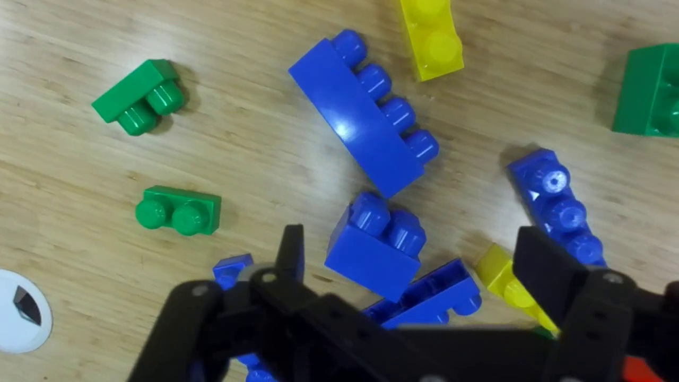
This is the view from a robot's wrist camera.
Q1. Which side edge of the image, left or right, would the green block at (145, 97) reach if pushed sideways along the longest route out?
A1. right

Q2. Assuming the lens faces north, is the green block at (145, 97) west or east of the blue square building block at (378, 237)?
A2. west

